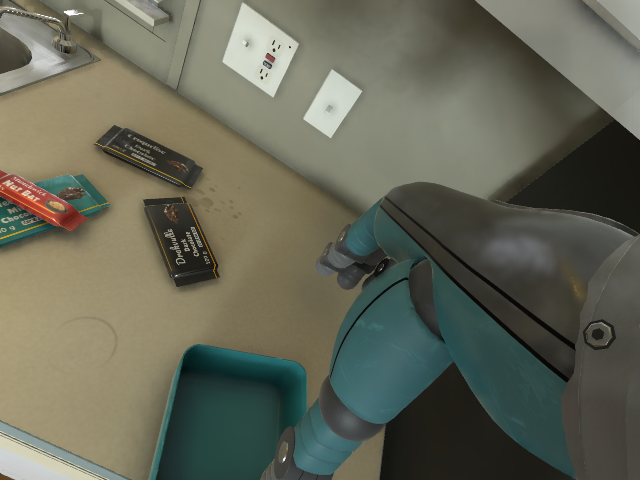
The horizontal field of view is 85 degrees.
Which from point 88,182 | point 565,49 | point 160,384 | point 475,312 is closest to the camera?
point 475,312

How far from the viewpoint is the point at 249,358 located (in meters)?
0.446

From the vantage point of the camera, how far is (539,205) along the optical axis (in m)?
0.567

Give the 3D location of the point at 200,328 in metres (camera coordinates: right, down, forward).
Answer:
(-0.169, 0.125, 0.497)

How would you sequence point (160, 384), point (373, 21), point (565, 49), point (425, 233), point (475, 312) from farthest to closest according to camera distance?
1. point (373, 21)
2. point (160, 384)
3. point (565, 49)
4. point (425, 233)
5. point (475, 312)

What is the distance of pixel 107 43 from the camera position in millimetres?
747

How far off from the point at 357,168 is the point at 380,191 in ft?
0.251

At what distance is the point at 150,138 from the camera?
0.658m

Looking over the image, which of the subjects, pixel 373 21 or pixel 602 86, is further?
pixel 373 21

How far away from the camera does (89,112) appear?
2.038 feet

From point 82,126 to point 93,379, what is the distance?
428mm

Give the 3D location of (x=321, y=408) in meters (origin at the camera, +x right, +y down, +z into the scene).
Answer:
(0.000, 0.052, 0.108)

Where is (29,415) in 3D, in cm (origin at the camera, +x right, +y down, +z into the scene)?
(-29.6, 17.9, 35.7)

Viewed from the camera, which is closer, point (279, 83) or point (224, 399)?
point (224, 399)

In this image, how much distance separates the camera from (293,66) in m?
0.679

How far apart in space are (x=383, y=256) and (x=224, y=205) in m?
0.505

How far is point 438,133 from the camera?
0.689 m

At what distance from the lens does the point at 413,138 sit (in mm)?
708

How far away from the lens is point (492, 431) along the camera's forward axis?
1.366 feet

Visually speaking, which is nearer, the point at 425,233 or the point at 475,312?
the point at 475,312

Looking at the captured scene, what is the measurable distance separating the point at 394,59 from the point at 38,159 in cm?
59.7

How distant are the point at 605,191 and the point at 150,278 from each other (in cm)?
63.6

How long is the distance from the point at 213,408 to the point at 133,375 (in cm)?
10.5
